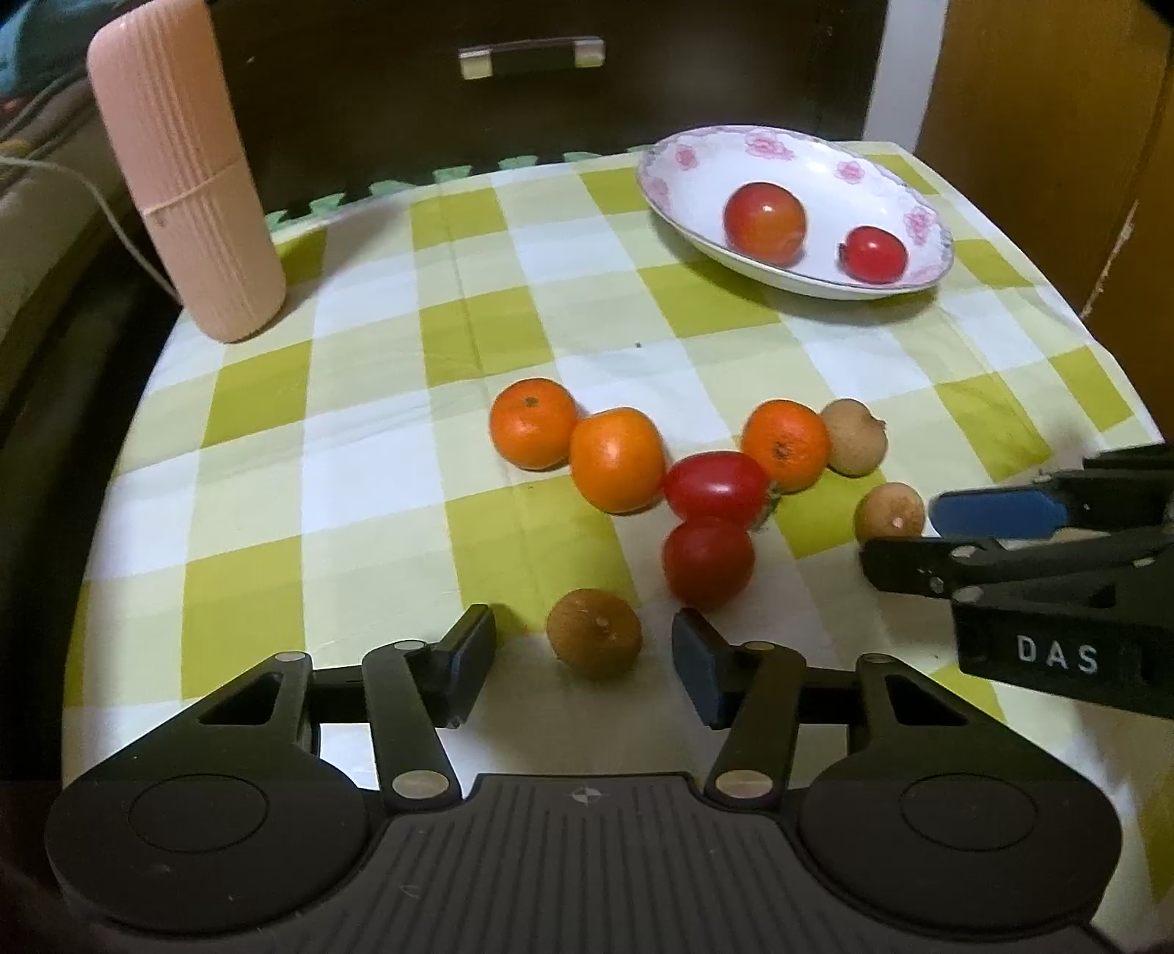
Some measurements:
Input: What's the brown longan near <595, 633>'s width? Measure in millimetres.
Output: About 28 millimetres across.
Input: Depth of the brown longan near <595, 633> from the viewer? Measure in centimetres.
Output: About 14.7 centimetres from the camera.
